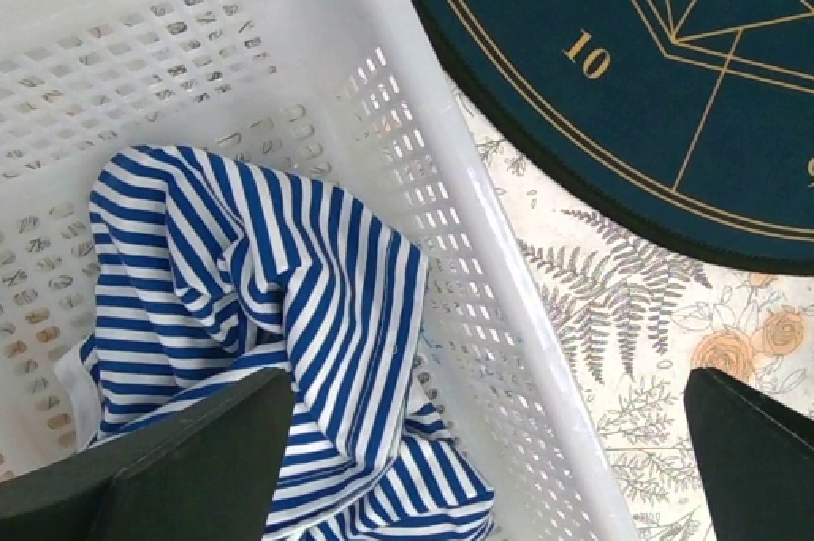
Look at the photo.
Is the white basket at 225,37 beyond where the jaws end up after a 10 inches advance along their pointing direction? Write 1 for yes and 0 for no.
Answer: 0
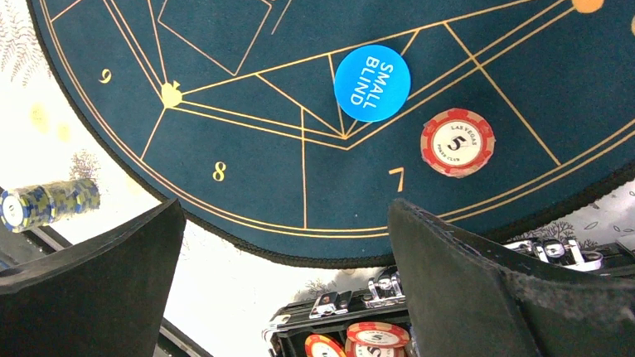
Is the red-and-white chip at 458,139 beyond where the jaws end up after a 3.3 inches advance along their pointing direction? Write 1 for yes and 0 for no.
Answer: 0
